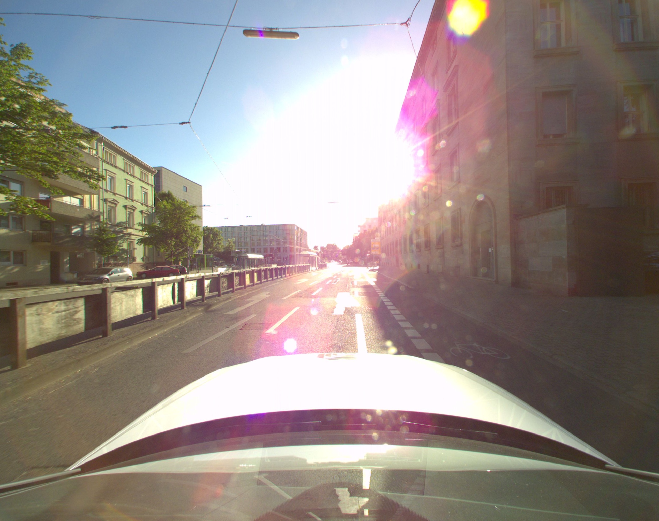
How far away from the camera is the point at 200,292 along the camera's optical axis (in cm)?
892

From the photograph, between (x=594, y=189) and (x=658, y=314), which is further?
(x=594, y=189)

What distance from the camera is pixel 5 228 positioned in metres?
18.8

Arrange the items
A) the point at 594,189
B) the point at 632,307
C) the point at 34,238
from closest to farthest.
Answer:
1. the point at 632,307
2. the point at 594,189
3. the point at 34,238

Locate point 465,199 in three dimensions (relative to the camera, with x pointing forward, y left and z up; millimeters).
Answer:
(15495, -8246, 3708)

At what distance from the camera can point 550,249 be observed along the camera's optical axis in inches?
367

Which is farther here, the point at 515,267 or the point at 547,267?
the point at 515,267

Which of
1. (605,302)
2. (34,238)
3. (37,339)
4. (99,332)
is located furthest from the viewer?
(34,238)

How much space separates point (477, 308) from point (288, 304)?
612 cm

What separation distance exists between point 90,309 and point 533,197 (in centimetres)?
1532

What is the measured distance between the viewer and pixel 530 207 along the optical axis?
1105cm

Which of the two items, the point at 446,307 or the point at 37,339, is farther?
the point at 446,307

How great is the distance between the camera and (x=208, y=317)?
699 cm

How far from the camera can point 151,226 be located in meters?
34.7

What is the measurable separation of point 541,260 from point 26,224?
35.1 metres

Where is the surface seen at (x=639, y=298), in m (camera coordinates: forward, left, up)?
(7.83, -9.68, -1.23)

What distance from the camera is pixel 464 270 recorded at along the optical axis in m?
15.8

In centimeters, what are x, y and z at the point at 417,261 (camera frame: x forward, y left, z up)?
(2768, -932, -31)

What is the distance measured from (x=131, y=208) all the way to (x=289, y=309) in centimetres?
3681

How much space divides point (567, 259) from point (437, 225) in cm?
1231

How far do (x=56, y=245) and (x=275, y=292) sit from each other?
22.8m

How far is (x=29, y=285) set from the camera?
66.4 feet

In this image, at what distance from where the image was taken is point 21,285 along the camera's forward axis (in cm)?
1967
